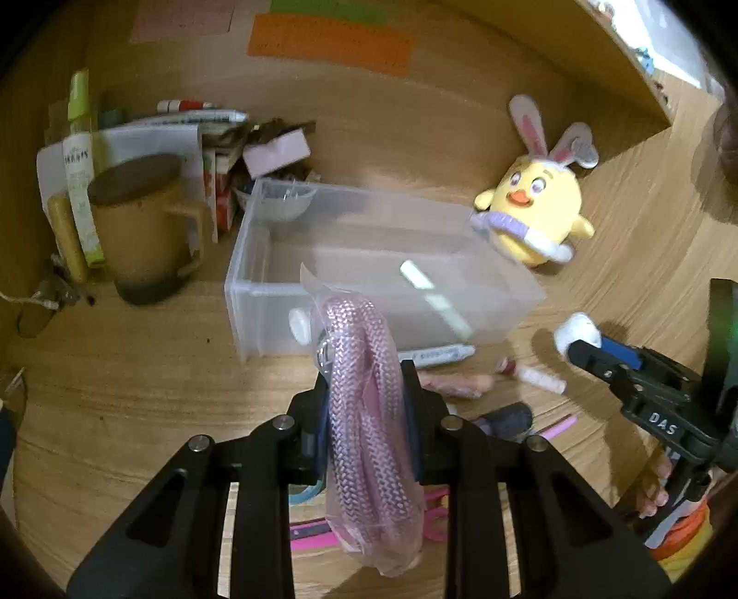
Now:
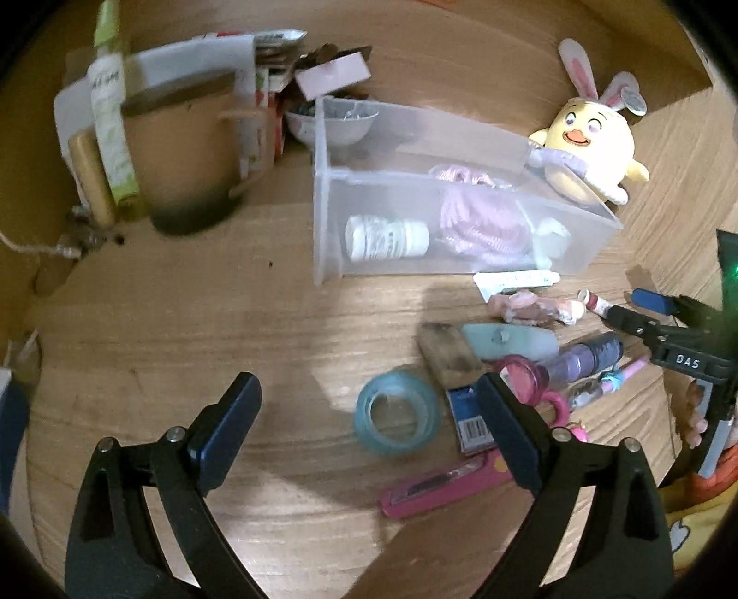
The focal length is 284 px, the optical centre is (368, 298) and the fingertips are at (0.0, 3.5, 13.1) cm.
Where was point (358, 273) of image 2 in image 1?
[275, 354]
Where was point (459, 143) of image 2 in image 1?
[396, 215]
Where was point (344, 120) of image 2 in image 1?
[284, 200]
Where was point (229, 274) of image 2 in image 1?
[175, 346]
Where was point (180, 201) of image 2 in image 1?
[137, 277]
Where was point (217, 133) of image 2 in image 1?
[164, 225]
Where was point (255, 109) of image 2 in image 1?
[194, 207]
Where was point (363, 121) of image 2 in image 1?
[301, 200]
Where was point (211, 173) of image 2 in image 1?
[162, 257]
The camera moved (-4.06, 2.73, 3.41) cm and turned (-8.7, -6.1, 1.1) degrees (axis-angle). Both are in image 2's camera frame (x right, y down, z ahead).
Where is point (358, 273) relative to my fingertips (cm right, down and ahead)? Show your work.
Same point in image 1: (275, 354)
Lens distortion: too large to triangulate
Depth by eye ≈ 17.9 cm
Right of the camera = (x - centre x) × depth / focal length = (358 - 368) × 17.9 / 284 = -0.6 cm
Down from the camera = (y - centre y) × depth / focal length = (273 - 298) × 17.9 / 284 = -1.6 cm
Offset = (right, down, depth) - fingertips = (-0.6, -1.6, 17.9) - (0.0, 3.5, 13.1) = (-0.6, -5.1, 4.8) cm
If I closed now, would that point be between the fingertips? no
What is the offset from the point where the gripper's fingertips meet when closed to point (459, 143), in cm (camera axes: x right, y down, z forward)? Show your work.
Same point in image 1: (396, 215)
Lens distortion: too large to triangulate
Depth by eye ≈ 26.0 cm
Right of the camera ≈ 9.7 cm
Down from the camera ≈ -16.7 cm
Offset = (right, down, depth) - fingertips = (9.7, -16.7, 26.0) - (0.0, 3.5, 13.1) = (9.7, -20.2, 12.9) cm
If I closed now, would that point be between the fingertips? no
